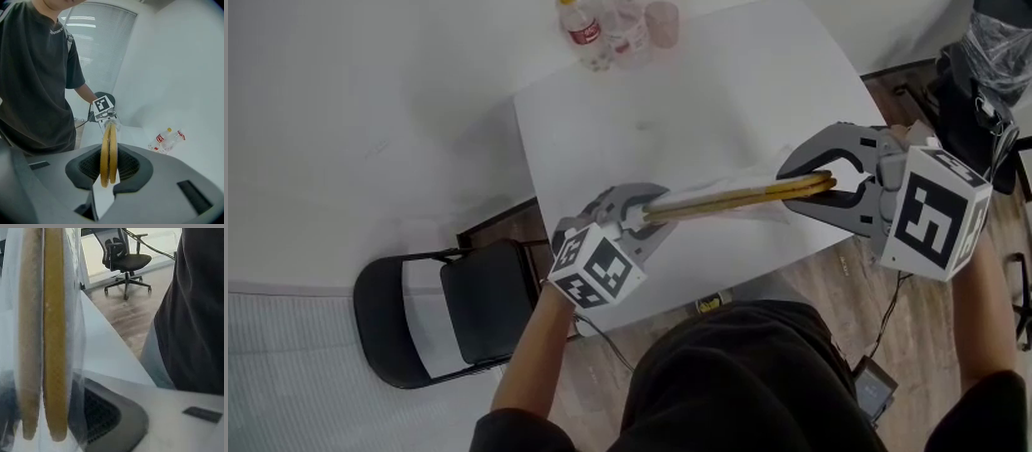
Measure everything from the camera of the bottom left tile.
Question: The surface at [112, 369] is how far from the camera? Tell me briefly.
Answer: Looks like 0.3 m.

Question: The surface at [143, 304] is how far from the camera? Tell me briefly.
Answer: Looks like 1.9 m.

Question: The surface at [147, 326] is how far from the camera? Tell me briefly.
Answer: Looks like 1.6 m.

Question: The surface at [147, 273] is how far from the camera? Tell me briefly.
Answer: Looks like 2.5 m.

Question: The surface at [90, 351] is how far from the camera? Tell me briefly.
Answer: Looks like 0.4 m.

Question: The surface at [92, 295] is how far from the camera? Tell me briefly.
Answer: Looks like 2.2 m.

